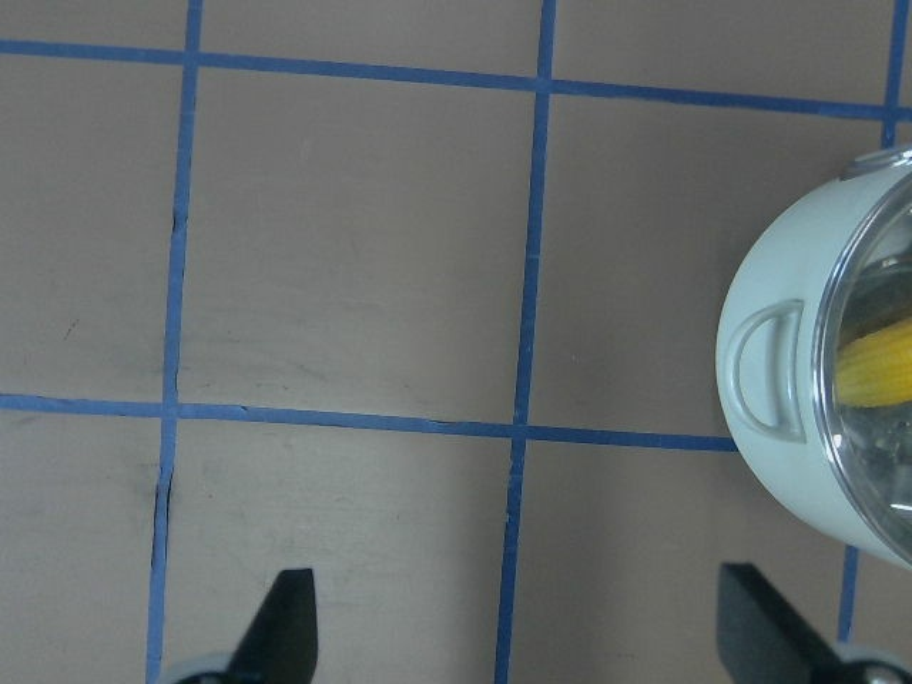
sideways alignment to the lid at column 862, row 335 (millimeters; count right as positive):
229
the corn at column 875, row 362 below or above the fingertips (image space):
above
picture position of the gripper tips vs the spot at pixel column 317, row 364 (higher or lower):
lower
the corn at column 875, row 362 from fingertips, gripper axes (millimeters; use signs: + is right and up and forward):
(227, 24, 221)
